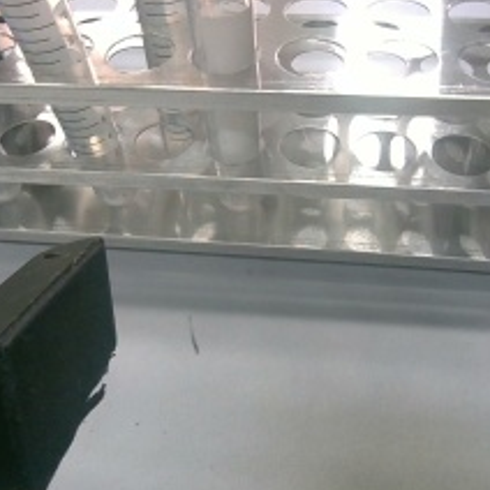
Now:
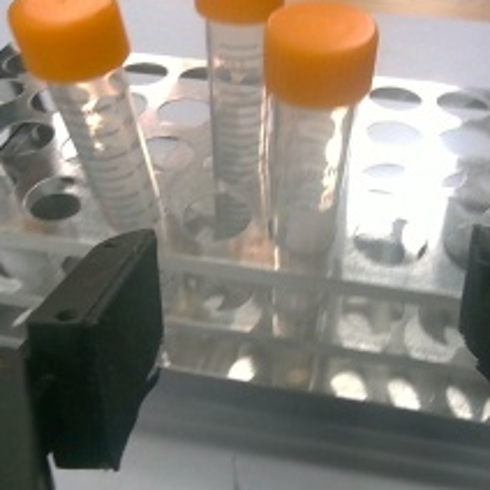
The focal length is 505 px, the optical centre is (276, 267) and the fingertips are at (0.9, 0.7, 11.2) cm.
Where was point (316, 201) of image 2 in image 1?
[231, 5]
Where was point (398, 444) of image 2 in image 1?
[357, 290]
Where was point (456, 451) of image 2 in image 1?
[414, 291]
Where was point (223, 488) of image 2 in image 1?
[180, 343]
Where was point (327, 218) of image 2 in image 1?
[246, 25]
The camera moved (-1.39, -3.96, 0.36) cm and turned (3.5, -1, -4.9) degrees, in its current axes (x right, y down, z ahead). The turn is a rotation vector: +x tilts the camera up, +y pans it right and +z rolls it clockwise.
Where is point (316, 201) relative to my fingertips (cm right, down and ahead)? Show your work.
Same point in image 1: (231, 5)
Lens distortion: small
Without the rotation = (231, 5) rotated by (-3.5, 1, 4.9) degrees = (262, 41)
Disparity in y = 41 - 201 = -160 px
Pixels from centre = 41 - 267 = -226 px
Depth = (focal length * move down - pixels from centre * move ahead) / disparity = (505 * (-3.96) - (-226) * 0.36) / (-160) = (-1999.8 - (-81.36)) / (-160) = -1918.44 / (-160) = 12.0 cm
Right of the camera = (x - centre x) * depth / focal length = (316 - 276) * 12.0 / 505 = 1.0 cm
Down from the camera = (y - centre y) * depth / focal length = (201 - 267) * 12.0 / 505 = -1.6 cm
From the fingertips = (right, down, depth) - fingertips = (1.0, -1.6, 12.0) - (0.9, 0.7, 11.2) = (0.1, -2.3, 0.8) cm
If I closed now, would that point be between the fingertips? no
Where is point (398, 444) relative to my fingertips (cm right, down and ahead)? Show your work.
Same point in image 1: (357, 290)
Lens distortion: small
Without the rotation = (357, 290) rotated by (-3.5, 1, 4.9) degrees = (363, 328)
Disparity in y = 328 - 444 = -116 px
Pixels from centre = 328 - 267 = 61 px
Depth = (focal length * move down - pixels from centre * move ahead) / disparity = (505 * (-3.96) - 61 * 0.36) / (-116) = (-1999.8 - 21.96) / (-116) = -2021.76 / (-116) = 17.4 cm
Right of the camera = (x - centre x) * depth / focal length = (398 - 276) * 17.4 / 505 = 4.2 cm
Down from the camera = (y - centre y) * depth / focal length = (444 - 267) * 17.4 / 505 = 6.1 cm
From the fingertips = (right, down, depth) - fingertips = (4.2, 6.1, 17.4) - (0.9, 0.7, 11.2) = (3.3, 5.4, 6.2) cm
If I closed now, would that point be between the fingertips? no
